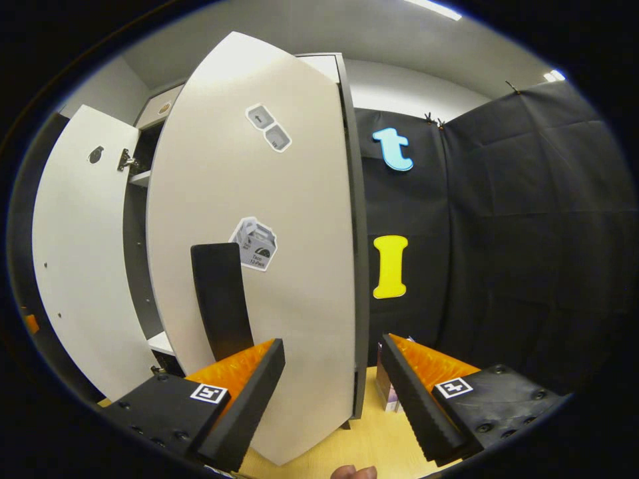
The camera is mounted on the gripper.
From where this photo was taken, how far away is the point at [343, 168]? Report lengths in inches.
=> It's 11.8 inches away.
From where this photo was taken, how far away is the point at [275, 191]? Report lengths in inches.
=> It's 11.0 inches away.
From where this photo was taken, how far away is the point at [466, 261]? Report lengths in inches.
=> It's 34.6 inches away.
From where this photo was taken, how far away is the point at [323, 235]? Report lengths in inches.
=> It's 11.6 inches away.
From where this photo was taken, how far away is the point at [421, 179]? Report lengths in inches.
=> It's 39.2 inches away.
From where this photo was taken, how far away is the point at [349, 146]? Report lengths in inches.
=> It's 12.0 inches away.
